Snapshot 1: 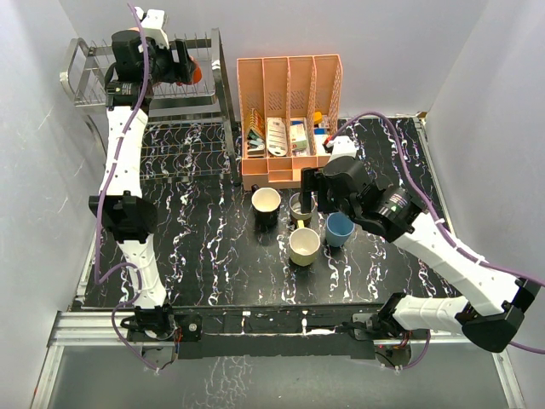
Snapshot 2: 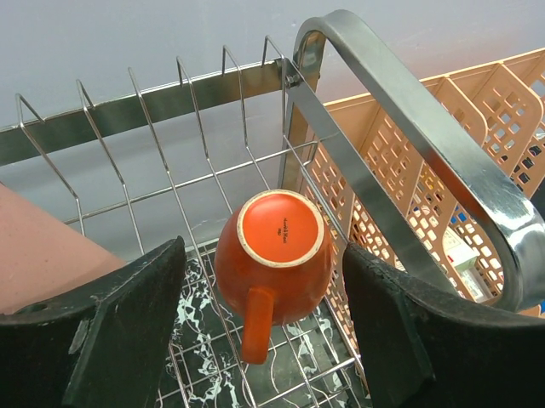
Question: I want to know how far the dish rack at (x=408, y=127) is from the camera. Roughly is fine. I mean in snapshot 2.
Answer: The dish rack at (x=408, y=127) sits about 17 cm away.

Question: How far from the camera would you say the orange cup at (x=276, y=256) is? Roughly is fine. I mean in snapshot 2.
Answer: I'd say 14 cm.

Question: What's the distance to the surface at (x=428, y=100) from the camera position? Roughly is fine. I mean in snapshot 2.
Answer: 16 cm.

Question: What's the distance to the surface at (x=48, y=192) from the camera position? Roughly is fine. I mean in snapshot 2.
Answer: 37 cm or so.

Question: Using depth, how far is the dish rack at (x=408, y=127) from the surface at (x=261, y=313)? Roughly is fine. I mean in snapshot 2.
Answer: Estimated: 11 cm.

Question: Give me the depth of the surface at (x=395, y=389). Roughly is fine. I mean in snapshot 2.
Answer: The camera is 9 cm from the surface at (x=395, y=389).

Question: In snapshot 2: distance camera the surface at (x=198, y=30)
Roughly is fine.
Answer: I'd say 27 cm.

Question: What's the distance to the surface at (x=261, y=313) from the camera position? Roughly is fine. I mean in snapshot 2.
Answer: 15 cm from the camera.

